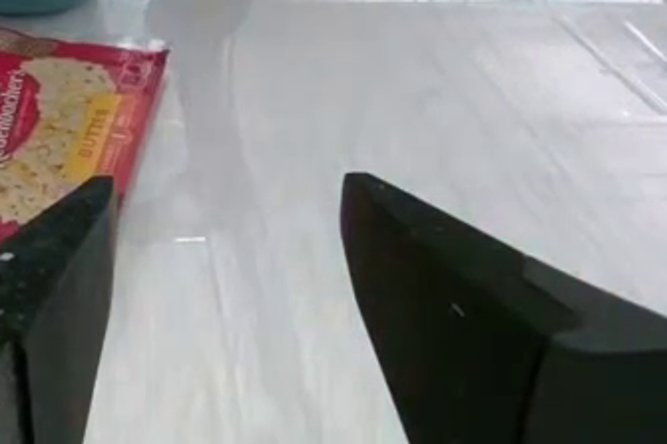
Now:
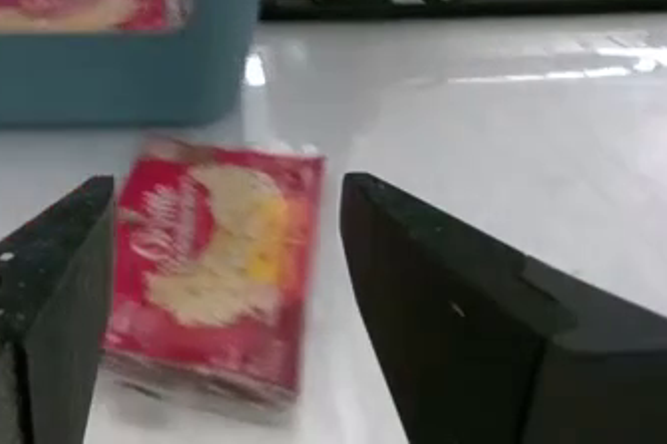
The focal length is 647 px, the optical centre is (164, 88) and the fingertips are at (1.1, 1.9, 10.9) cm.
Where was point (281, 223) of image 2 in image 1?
[110, 118]
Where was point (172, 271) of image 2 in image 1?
out of view
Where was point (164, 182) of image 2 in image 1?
out of view
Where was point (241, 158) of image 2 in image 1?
[79, 51]
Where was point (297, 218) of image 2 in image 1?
[128, 113]
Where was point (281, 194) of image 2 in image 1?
[115, 88]
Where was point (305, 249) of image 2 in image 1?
[132, 146]
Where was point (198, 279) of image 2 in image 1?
[8, 176]
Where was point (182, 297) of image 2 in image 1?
out of view
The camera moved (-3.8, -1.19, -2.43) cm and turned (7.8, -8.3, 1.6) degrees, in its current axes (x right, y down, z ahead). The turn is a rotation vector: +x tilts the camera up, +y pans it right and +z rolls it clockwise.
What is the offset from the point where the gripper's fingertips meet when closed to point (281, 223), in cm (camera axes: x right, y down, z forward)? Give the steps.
In image 1: (110, 118)
Lens distortion: small
With the camera's turn undone = (110, 118) rotated by (-7.8, 8.3, -1.6) degrees = (206, 208)
Parallax in x = 206 - 281 = -75 px
Pixels from centre = 206 - 164 = 42 px
Depth = (focal length * move right - pixels from centre * move ahead) / parallax = (647 * (-3.8) - 42 * (-2.43)) / (-75) = (-2458.6 - (-102.06)) / (-75) = -2356.54 / (-75) = 31.4 cm
Right of the camera = (x - centre x) * depth / focal length = (281 - 164) * 31.4 / 647 = 5.7 cm
Down from the camera = (y - centre y) * depth / focal length = (223 - 88) * 31.4 / 647 = 6.6 cm
Offset = (right, down, depth) - fingertips = (5.7, 6.6, 31.4) - (1.1, 1.9, 10.9) = (4.6, 4.7, 20.5) cm
If I closed now, would that point be between the fingertips? no
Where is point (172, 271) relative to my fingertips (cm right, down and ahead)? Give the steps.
In image 1: out of view, so can't triangulate
Depth: about 28.3 cm
Right of the camera = (x - centre x) * depth / focal length = (172 - 164) * 28.3 / 647 = 0.3 cm
Down from the camera = (y - centre y) * depth / focal length = (271 - 88) * 28.3 / 647 = 8.0 cm
Offset = (right, down, depth) - fingertips = (0.3, 8.0, 28.3) - (1.1, 1.9, 10.9) = (-0.8, 6.1, 17.4) cm
If I closed now, would that point be between the fingertips? no
